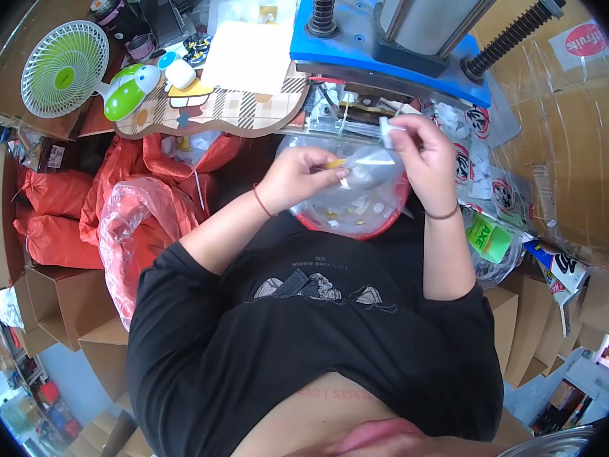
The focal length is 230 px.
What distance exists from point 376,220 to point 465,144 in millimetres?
328

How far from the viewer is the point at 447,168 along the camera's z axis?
0.231 m

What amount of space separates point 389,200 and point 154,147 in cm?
66.1

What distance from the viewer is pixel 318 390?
0.610ft

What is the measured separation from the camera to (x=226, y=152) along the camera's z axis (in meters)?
0.559

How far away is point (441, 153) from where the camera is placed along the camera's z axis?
220 mm

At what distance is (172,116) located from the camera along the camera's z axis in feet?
1.330

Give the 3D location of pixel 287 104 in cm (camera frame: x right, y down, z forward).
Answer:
(-3.3, -23.9, 40.4)

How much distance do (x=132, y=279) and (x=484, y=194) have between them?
78.3 centimetres

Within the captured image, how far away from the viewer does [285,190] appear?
0.298 m

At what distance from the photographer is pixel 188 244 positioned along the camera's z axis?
32.0cm

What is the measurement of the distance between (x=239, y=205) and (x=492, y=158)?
441 millimetres

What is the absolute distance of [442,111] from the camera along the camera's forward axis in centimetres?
36.8

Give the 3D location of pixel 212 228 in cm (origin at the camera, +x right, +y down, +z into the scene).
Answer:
(-13.1, -0.1, 31.6)

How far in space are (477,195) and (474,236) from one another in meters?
0.113

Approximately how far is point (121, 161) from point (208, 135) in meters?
0.336

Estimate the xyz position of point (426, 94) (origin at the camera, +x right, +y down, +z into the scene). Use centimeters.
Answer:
(16.9, -18.5, 25.2)

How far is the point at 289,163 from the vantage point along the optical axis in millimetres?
299
